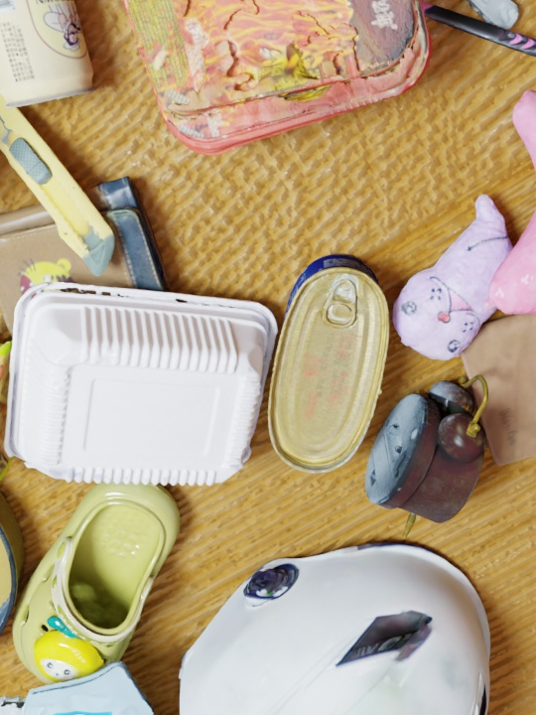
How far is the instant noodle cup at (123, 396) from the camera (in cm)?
60.3
